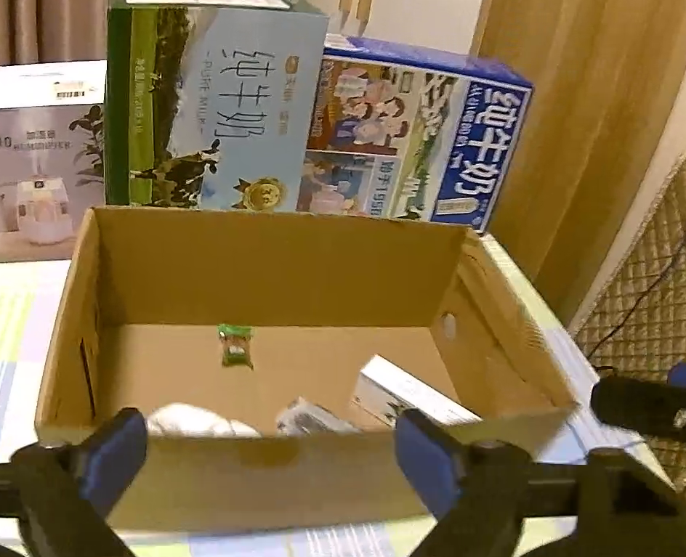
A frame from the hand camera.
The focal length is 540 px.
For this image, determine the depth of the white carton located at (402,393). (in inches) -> 17.1 in.
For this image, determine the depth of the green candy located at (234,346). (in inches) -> 18.5 in.
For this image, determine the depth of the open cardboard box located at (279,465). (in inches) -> 11.4 in.
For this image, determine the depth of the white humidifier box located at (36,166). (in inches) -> 17.6 in.
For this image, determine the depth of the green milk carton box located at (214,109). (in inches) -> 19.0 in.
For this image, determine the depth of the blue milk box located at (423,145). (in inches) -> 24.6 in.
